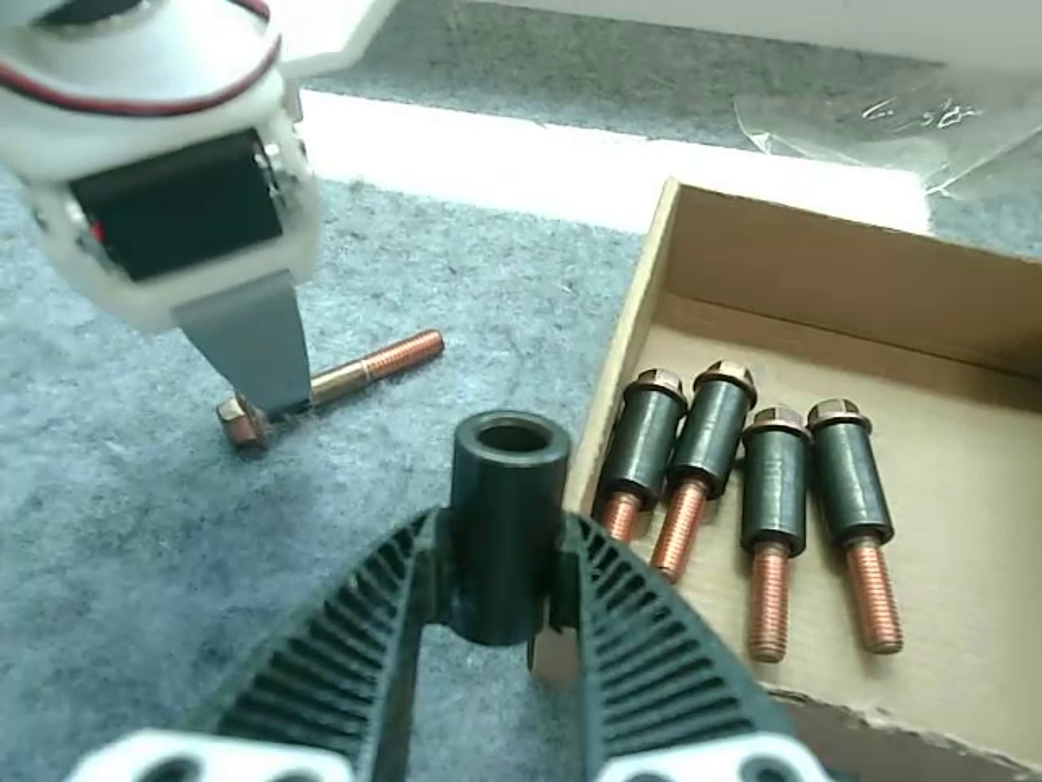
Give me the width of the black sleeve near [510, 473], please. Round it.
0.02 metres
Determine the length of the black sleeve near [510, 473]. Round it.
0.04 metres
Next: the cardboard box near [814, 259] or the black sleeve near [510, 473], which is closer to the camera?
The black sleeve
Roughly how far is the cardboard box near [814, 259] from the black sleeve near [510, 473] in the actual scene? Round it.
0.18 metres
